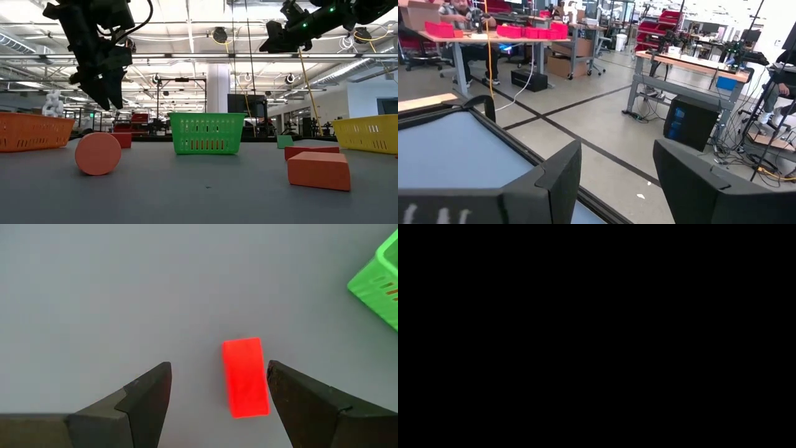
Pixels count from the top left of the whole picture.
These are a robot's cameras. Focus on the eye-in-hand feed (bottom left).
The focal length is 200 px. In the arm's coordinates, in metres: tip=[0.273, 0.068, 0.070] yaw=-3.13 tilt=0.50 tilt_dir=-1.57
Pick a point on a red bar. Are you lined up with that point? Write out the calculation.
Red bar: pixel (245, 377)
Spot straight below the gripper: (211, 371)
Error right in the picture ≈ 0.025 m
Error up in the picture ≈ -0.004 m
Picture right, in the arm's axes = (cos(yaw), sin(yaw)) = (cos(-3.13), sin(-3.13)) = (-1.000, -0.012)
Picture up, in the arm's axes = (-sin(yaw), cos(yaw)) = (0.012, -1.000)
Move = error right × picture right + error up × picture up = 0.025 × (-1.000, -0.012) + (-0.004) × (0.012, -1.000) = (-0.025, 0.004) m
Goal = tip + move = (0.273, 0.068) + (-0.025, 0.004) = (0.248, 0.072) m
Length of the move = √((-0.025)² + 0.004²) = 0.025 m
Lined up (within 0.02 m)? 0.025 ≥ 0.02, so no
